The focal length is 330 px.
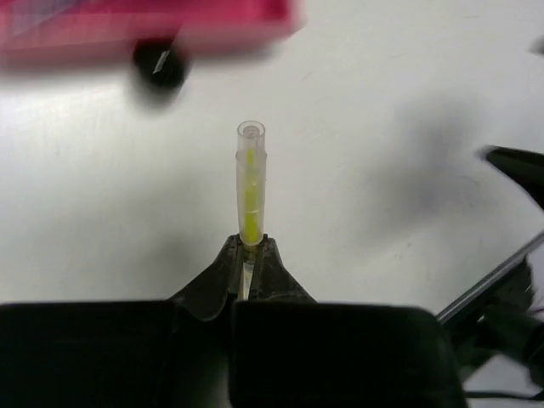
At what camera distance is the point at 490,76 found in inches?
13.88

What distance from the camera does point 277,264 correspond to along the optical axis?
0.352 ft

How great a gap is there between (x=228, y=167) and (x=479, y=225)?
31.7 centimetres

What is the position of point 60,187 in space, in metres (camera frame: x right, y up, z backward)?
(-0.126, 0.012, -0.203)

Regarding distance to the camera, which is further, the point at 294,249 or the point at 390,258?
the point at 390,258

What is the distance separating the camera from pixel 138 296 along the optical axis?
23.3 cm

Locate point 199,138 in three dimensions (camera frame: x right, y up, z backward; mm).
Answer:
(-46, 48, -234)

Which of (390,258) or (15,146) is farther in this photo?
(390,258)

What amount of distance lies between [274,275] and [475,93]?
1.182ft

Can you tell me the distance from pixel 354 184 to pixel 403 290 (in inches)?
5.33

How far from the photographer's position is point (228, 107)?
239 millimetres

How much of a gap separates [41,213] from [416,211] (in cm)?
32.1

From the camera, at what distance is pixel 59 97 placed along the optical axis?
195 millimetres

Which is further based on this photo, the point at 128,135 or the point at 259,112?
the point at 259,112

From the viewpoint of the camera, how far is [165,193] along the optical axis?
23.0 cm

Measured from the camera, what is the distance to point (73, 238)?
210mm

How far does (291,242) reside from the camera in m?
0.280

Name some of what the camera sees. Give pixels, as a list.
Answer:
- yellow stick (251, 183)
